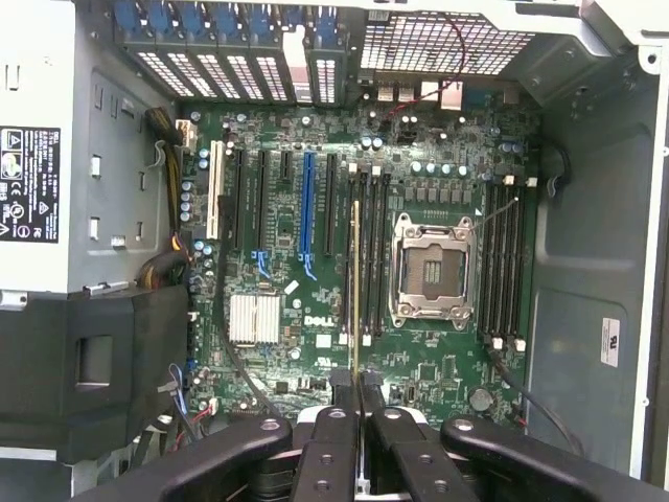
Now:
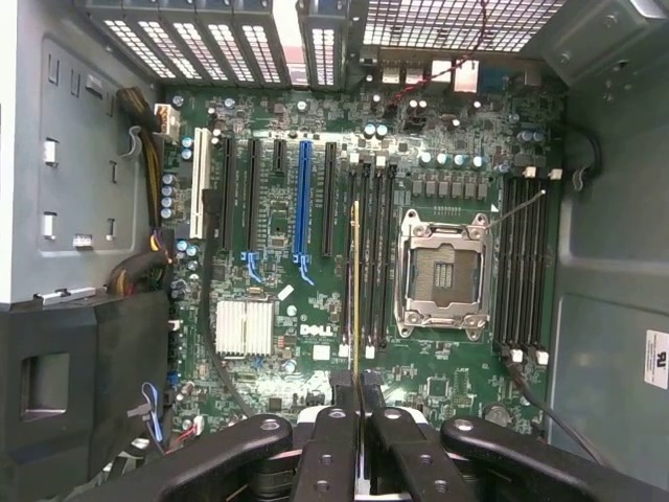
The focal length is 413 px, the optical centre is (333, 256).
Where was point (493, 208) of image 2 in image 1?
[477, 212]
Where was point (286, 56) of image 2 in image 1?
[293, 78]
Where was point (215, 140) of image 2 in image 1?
[229, 152]
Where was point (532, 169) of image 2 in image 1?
[511, 178]
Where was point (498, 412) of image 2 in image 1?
[481, 394]
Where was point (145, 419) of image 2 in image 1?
[173, 395]
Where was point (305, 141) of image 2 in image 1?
[309, 152]
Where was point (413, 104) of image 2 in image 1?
[405, 119]
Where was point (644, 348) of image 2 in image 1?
[601, 334]
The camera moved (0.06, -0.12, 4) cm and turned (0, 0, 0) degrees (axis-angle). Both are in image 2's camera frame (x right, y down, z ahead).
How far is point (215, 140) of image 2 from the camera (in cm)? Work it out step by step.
Match in image 1: (229, 152)
Lens distortion: small
Without the rotation = (229, 152) rotated by (0, 0, 0) degrees = (229, 152)
Disparity in x = 229 - 215 = 14 px
Pixels from centre = 229 - 333 = -104 px
Depth = (focal length * move right - pixels from centre * move ahead) / disparity = (413 * 0.06 - (-104) * 4) / 14 = (24.78 - (-416)) / 14 = 440.78 / 14 = 31.5 cm
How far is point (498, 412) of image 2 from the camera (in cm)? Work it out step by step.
Match in image 1: (481, 394)
Lens distortion: small
Without the rotation = (481, 394) rotated by (0, 0, 0) degrees = (481, 394)
Disparity in y = 394 - 412 = -18 px
Pixels from centre = 394 - 256 = 138 px
Depth = (focal length * move down - pixels from centre * move ahead) / disparity = (413 * (-0.12) - 138 * 4) / (-18) = (-49.56 - 552) / (-18) = -601.56 / (-18) = 33.4 cm
